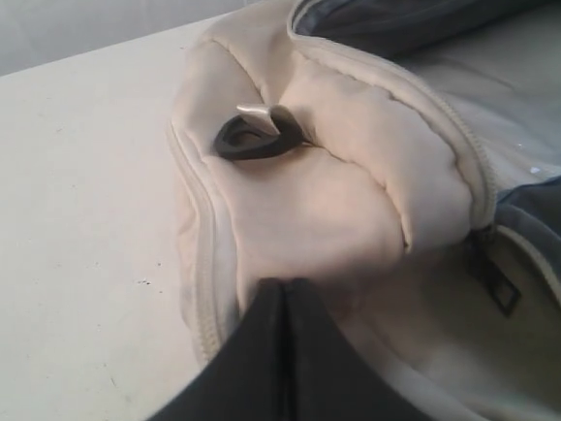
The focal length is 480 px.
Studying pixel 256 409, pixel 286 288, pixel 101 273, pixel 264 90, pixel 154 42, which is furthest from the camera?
pixel 154 42

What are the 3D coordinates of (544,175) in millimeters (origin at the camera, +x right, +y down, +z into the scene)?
(140, -19, 256)

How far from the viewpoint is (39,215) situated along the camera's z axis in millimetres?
407

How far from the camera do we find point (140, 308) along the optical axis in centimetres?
31.3

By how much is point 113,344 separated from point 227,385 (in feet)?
0.810

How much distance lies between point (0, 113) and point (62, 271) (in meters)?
0.307

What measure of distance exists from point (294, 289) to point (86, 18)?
655 millimetres

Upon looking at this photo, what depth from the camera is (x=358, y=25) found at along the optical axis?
304 millimetres

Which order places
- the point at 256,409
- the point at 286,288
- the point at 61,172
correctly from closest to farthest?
the point at 256,409 < the point at 286,288 < the point at 61,172

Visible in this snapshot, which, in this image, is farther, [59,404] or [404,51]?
[404,51]

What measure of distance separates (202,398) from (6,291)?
33.4 cm

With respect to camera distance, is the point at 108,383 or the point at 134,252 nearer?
the point at 108,383

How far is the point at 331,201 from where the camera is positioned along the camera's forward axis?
0.170 m

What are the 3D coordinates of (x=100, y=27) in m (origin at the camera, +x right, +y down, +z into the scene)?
(-0.249, -0.253, 0.652)

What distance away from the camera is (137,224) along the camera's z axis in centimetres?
37.8

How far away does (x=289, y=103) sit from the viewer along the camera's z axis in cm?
22.7

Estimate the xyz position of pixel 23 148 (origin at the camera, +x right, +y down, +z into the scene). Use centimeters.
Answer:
(-26.5, -6.4, 49.3)

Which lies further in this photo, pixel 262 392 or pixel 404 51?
pixel 404 51

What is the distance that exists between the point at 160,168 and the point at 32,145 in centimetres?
16.4

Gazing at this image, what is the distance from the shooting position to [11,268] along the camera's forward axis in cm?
36.5

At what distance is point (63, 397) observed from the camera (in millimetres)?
276

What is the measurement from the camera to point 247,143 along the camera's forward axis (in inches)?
8.42

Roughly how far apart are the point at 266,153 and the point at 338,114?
0.034 metres
